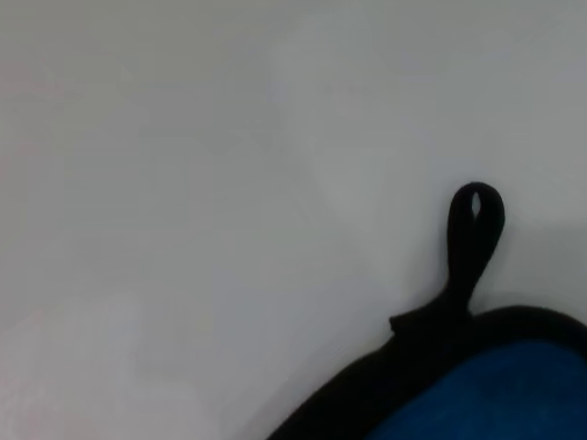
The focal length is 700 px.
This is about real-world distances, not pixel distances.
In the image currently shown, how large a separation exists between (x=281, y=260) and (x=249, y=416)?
4.3cm

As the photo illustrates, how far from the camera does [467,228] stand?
206 mm

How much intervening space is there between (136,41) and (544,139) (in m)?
0.128

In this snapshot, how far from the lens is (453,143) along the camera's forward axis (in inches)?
8.44

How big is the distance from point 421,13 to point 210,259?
104 millimetres

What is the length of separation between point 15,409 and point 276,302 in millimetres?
71

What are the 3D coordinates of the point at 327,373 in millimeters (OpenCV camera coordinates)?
(9, 42, 191)

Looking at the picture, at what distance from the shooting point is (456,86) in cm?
22.0

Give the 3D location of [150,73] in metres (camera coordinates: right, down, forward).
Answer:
(-0.042, -0.043, 0.207)

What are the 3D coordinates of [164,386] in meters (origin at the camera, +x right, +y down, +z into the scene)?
(-0.034, 0.043, 0.185)

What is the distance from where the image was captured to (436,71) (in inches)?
8.67

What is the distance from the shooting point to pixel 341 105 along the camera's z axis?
0.698ft

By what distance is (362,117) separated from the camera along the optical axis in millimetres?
213

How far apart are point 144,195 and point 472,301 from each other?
0.098 m

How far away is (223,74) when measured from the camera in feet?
0.689

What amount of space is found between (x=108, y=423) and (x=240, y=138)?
0.280 ft

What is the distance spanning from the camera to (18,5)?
0.207 meters

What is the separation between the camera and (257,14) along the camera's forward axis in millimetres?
217
